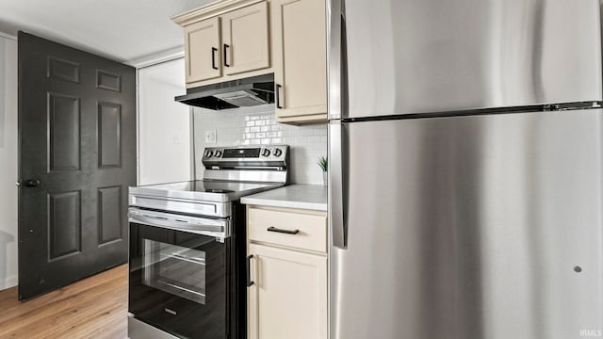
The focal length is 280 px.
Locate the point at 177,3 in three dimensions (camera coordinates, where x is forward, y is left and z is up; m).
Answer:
(1.98, 0.87, 1.16)

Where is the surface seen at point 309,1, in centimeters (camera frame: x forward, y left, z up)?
(160, -5, 95)

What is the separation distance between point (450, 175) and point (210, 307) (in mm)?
1302

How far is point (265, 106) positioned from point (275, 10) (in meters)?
0.68

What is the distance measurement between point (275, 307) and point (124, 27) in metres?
2.43

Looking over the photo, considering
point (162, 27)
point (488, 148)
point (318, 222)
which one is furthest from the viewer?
point (162, 27)

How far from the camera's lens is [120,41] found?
102 inches

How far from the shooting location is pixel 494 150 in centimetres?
82

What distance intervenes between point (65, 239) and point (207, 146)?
1.50 metres

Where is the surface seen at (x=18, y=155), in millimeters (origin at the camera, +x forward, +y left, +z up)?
(2203, 2202, 106)

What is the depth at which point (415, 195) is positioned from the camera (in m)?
0.91

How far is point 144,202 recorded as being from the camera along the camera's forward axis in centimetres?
166

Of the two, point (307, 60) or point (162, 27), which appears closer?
point (307, 60)

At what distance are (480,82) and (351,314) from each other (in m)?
0.87

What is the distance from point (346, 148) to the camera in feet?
3.29

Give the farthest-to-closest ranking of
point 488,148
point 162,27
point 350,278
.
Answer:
point 162,27, point 350,278, point 488,148

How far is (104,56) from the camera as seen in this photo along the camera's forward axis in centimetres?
289

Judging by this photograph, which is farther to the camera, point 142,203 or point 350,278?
point 142,203

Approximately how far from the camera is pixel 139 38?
2.51 metres

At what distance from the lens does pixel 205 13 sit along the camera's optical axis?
1931 millimetres

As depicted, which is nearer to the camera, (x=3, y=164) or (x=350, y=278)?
(x=350, y=278)

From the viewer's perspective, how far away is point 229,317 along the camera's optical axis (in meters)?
1.42

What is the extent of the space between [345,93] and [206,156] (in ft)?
5.44
